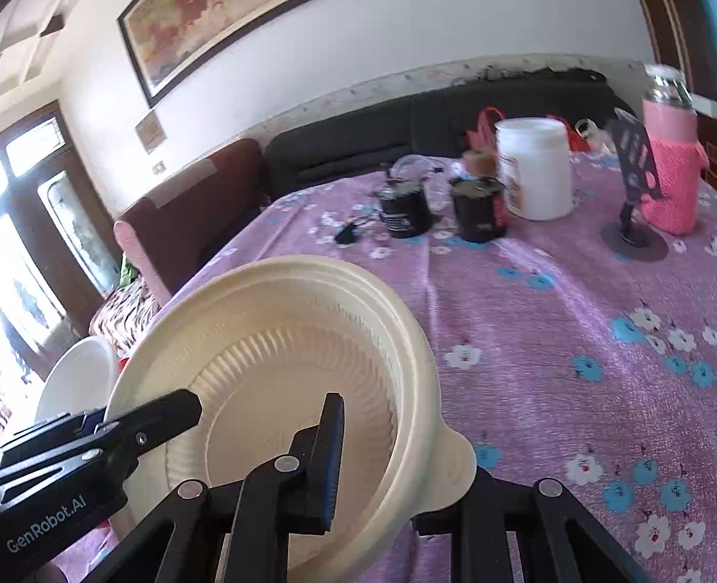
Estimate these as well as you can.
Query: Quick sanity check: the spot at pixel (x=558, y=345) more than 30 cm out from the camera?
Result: No
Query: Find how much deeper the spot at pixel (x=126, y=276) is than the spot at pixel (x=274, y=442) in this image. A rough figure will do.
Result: About 210 cm
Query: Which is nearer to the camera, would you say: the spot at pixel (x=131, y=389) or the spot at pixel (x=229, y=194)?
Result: The spot at pixel (x=131, y=389)
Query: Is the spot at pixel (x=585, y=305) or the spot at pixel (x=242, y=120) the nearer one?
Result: The spot at pixel (x=585, y=305)
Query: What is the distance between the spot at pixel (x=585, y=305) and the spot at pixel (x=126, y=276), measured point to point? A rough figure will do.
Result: About 301 cm
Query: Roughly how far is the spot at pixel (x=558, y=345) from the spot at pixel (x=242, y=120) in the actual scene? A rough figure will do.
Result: About 209 cm
